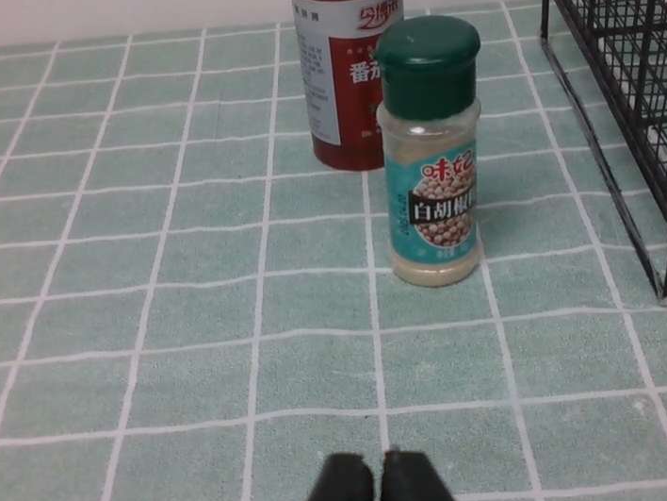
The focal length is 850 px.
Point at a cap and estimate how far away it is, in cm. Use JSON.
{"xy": [426, 50], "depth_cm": 29.4}
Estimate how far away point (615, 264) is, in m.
0.359
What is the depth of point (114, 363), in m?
0.335
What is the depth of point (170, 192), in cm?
41.9
